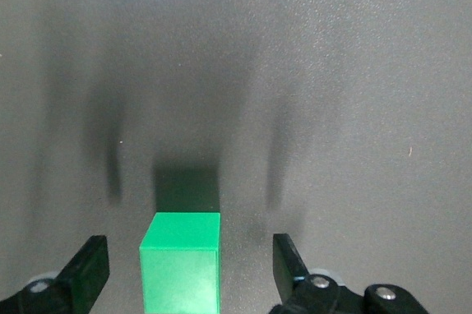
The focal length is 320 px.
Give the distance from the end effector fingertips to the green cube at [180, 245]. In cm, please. roughly 3.3 centimetres
